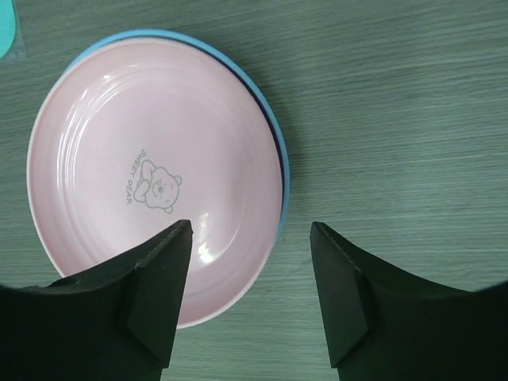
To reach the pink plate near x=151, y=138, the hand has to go left.
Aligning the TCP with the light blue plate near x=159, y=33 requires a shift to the left.
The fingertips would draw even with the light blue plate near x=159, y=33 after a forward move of 4.5 inches.
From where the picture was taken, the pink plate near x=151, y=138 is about 9.1 inches away.
